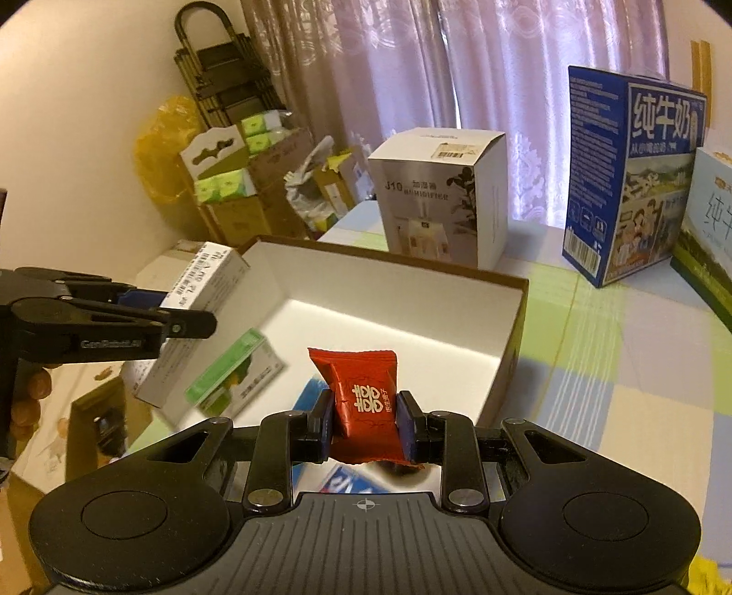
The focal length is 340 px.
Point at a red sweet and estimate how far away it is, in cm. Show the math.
Pixel: (362, 381)
Edge pixels: (352, 352), (365, 462)
Size in the image = √((365 - 352)² + (462 - 352)²) = 111 px
True size ≈ 4.6 cm
Distance from the camera = focal length × true size / size in the image = 340 × 4.6 / 111 = 14.1 cm
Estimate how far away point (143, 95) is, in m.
1.090
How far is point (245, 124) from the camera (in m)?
1.221
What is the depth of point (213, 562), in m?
0.039
